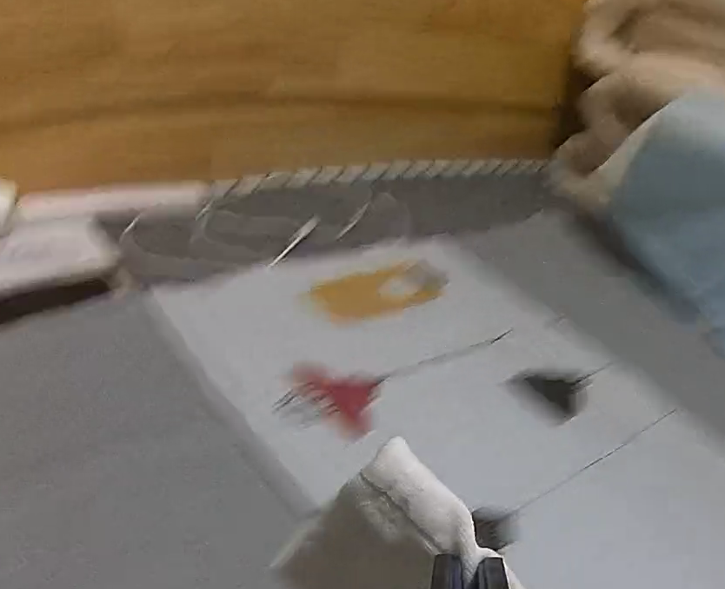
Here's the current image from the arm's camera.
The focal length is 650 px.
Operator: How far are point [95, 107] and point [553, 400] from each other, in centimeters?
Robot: It's about 48.3 centimeters.
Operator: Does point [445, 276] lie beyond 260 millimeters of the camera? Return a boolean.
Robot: true
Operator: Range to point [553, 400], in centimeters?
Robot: Its depth is about 45.6 centimeters.
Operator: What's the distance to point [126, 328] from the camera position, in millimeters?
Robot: About 457 millimeters from the camera.
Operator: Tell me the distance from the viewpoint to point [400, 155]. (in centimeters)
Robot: Point [400, 155] sits about 80.9 centimeters away.
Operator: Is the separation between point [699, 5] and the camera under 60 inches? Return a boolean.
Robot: true
